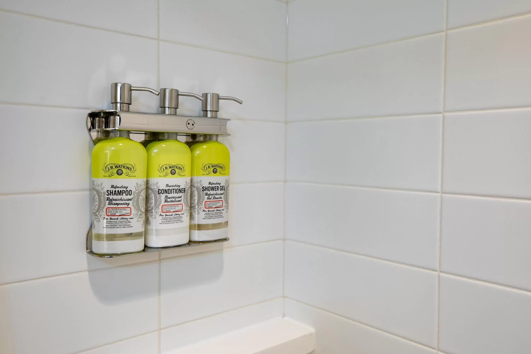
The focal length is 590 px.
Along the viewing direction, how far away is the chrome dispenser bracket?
Close to 30.8 inches.
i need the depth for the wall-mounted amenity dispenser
Maybe 31.1 inches.
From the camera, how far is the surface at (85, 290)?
That's 30.6 inches.
